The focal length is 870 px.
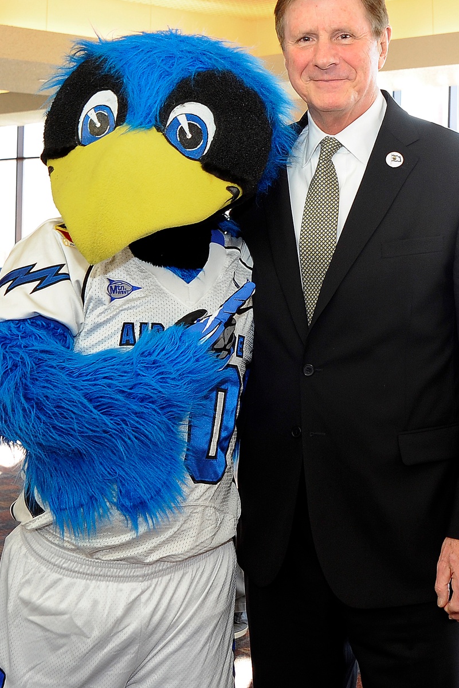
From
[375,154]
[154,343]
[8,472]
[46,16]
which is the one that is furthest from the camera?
[46,16]

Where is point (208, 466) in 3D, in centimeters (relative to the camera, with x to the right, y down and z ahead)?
(-3, 20, 145)

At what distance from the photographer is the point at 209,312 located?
1.46 meters

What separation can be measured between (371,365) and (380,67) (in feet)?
2.22

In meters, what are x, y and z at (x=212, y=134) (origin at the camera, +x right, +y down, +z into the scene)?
(-0.03, -0.34, 1.39)

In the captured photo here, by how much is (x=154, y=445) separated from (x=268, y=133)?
556mm

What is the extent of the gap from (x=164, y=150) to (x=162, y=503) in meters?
0.55

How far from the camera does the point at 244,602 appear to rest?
173 centimetres

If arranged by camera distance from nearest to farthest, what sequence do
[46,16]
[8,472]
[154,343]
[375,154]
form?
[154,343], [375,154], [8,472], [46,16]

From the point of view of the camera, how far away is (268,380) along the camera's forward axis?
1619 millimetres

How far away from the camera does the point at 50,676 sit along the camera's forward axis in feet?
4.59

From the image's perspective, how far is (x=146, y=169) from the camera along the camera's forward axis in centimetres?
132

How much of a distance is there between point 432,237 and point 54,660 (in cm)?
95

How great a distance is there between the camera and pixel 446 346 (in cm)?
155

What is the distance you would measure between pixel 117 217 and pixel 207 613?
2.20ft

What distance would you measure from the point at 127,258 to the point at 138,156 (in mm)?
186

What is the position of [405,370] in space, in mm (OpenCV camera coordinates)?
(313, 47, 1536)

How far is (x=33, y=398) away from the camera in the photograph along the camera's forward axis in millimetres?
1287

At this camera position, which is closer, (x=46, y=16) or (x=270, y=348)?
(x=270, y=348)

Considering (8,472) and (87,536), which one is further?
(8,472)

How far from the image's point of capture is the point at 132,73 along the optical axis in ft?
4.53

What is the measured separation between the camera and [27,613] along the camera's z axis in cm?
142

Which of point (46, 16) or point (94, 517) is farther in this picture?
point (46, 16)
